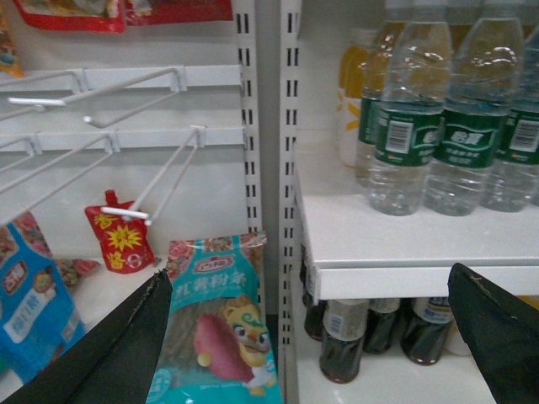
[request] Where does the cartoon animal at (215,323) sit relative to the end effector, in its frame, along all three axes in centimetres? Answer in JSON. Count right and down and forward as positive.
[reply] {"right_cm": -10, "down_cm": 33, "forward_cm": 27}
